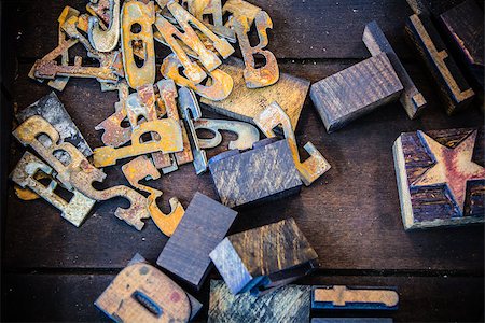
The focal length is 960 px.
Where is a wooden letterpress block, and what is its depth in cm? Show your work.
Location: (264, 257)
Edge pixels: (217, 267), (312, 248)
Size in pixels = √((312 − 217)² + (267 − 248)²) = 97 px
Actual size ≈ 4.4 cm
Distance from the camera = focal length × actual size / size in pixels = 960 × 4.4 / 97 = 43.5 cm
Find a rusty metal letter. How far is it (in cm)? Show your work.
Location: (79, 170)
Edge pixels: (21, 124), (142, 222)
Size in pixels = √((142 − 21)² + (222 − 124)²) = 156 px
Actual size ≈ 7.7 cm
Distance from the camera = focal length × actual size / size in pixels = 960 × 7.7 / 156 = 47.4 cm
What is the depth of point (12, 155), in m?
0.481
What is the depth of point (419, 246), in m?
0.466
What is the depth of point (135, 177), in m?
0.473
